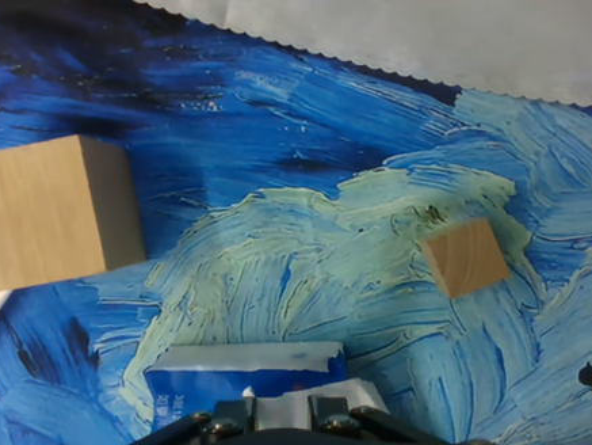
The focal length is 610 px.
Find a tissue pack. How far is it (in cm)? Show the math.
Pixel: (240, 384)
Edges: (151, 390), (339, 343)
Apparent span = √((339 - 151)² + (390 - 343)²) = 194 px
Real span ≈ 9.4 cm
Distance from the camera = focal length · real span / apparent span = 610 · 9.4 / 194 = 29.6 cm
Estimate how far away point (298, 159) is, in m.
0.315
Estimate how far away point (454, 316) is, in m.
0.315
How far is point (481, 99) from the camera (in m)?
0.311
